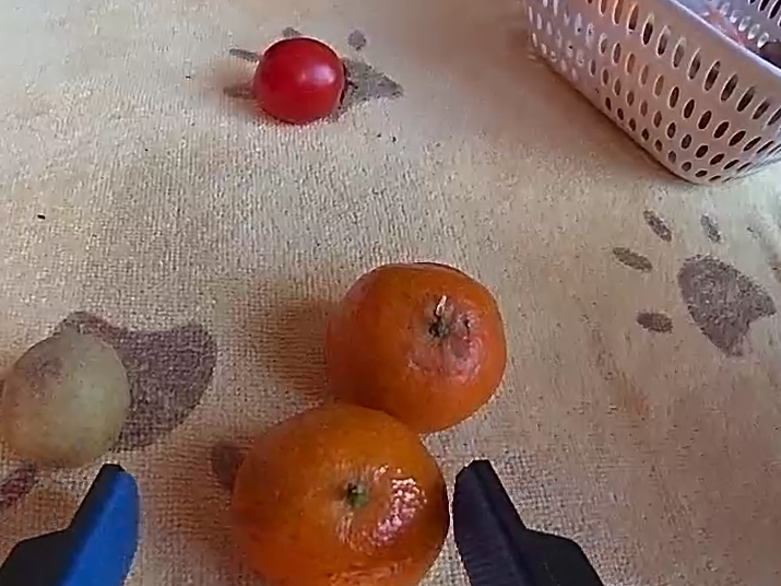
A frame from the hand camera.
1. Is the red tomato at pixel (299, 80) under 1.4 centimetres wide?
nope
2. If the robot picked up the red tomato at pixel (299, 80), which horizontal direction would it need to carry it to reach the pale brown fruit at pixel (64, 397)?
left
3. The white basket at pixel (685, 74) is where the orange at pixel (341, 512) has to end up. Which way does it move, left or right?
right
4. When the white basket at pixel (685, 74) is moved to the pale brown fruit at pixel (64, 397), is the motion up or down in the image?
down
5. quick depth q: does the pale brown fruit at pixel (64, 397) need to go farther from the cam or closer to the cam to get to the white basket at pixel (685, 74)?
farther
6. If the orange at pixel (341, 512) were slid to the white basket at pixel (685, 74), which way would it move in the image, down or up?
up
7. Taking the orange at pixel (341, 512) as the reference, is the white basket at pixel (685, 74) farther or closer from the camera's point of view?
farther
